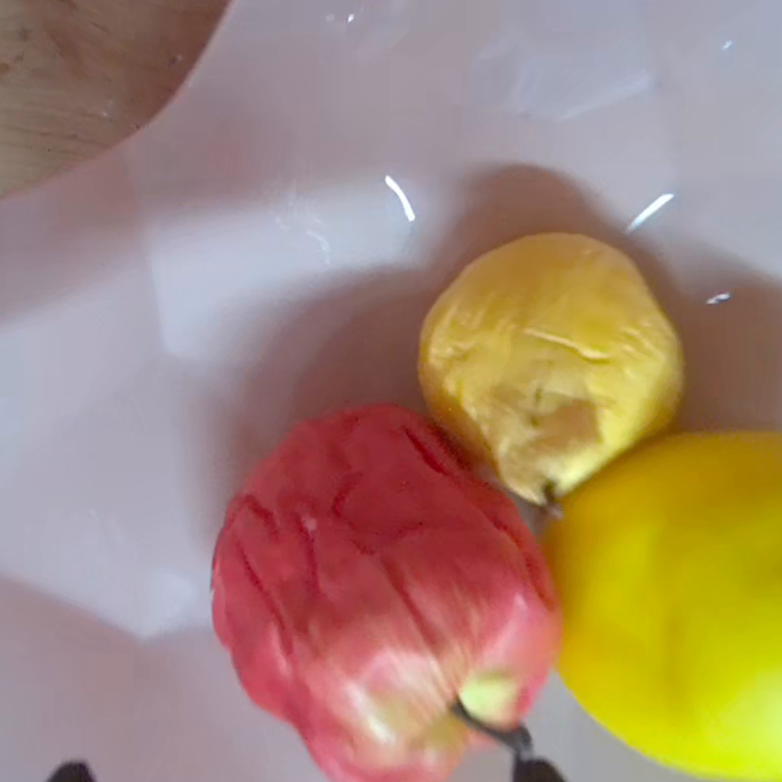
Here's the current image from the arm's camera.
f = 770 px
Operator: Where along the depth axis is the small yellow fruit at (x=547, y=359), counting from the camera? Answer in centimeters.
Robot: 15.6 centimeters
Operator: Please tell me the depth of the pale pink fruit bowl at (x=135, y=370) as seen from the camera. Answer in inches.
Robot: 7.1 inches
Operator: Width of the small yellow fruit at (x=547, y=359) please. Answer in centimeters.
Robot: 5.1 centimeters
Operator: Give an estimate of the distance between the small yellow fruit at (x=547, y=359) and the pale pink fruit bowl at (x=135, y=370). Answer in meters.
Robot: 0.092 meters
